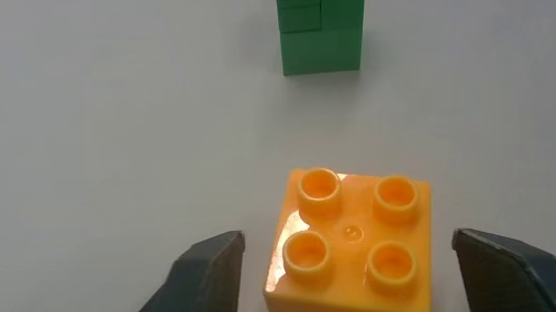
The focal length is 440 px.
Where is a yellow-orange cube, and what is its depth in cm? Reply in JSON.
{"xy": [353, 266], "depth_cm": 8.7}
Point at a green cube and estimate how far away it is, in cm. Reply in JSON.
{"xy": [313, 10], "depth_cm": 15.0}
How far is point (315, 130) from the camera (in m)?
0.154
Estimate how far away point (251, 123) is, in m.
0.158
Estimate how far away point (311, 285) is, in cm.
8.4
